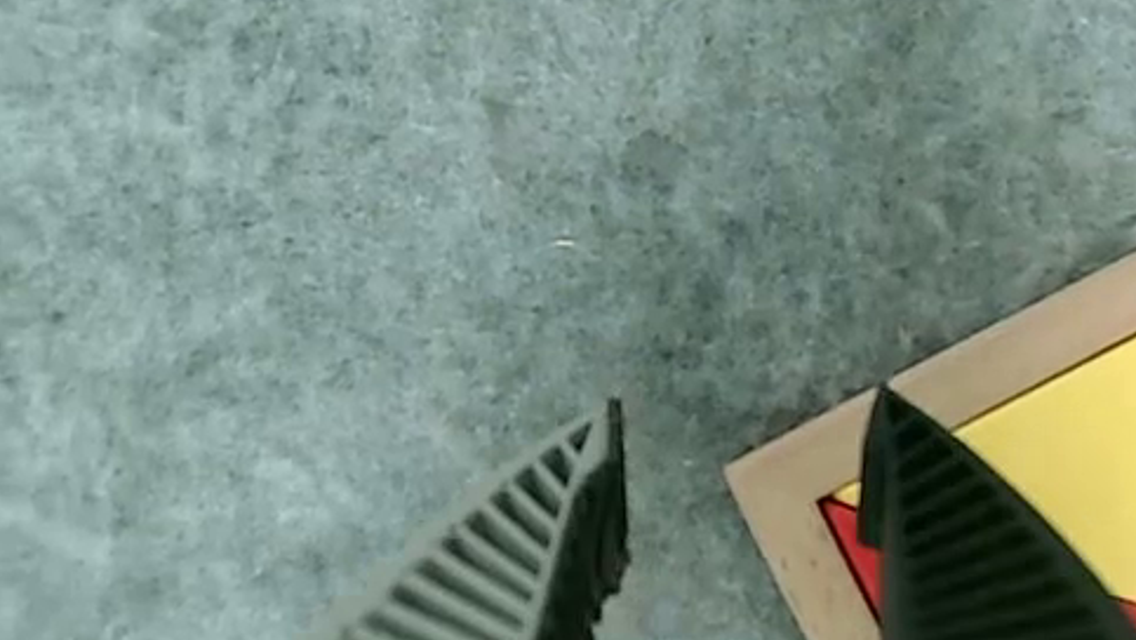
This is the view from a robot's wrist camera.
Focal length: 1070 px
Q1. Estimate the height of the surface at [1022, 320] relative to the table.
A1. 0.0 cm

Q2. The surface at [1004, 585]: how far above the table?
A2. 5.4 cm

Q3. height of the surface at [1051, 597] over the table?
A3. 5.6 cm

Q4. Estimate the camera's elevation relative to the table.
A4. 14.7 cm

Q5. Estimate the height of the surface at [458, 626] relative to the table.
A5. 5.2 cm

